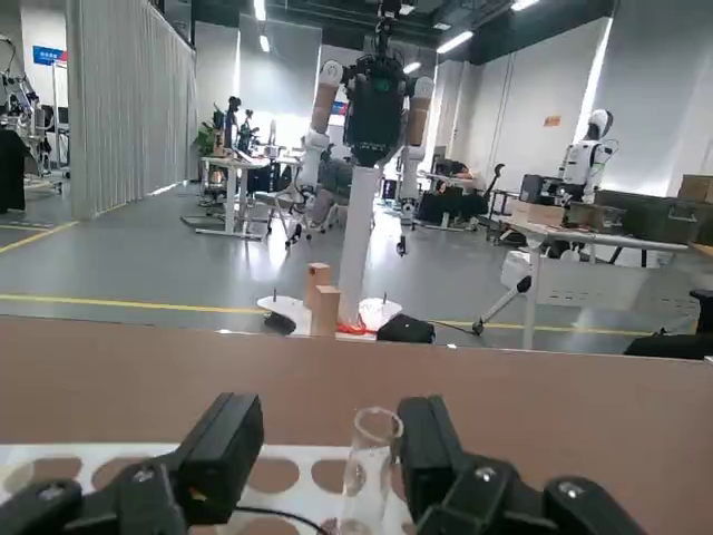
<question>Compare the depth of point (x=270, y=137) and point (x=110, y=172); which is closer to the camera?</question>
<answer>point (x=110, y=172)</answer>
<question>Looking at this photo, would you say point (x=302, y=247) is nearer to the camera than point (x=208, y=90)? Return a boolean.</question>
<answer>true</answer>
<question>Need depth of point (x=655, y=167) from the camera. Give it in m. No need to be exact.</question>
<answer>4.6 m</answer>
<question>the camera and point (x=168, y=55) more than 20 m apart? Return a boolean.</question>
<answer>false</answer>
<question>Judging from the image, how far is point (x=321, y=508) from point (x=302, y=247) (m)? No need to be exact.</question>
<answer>4.2 m</answer>
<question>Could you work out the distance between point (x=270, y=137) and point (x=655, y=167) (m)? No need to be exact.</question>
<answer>5.1 m</answer>
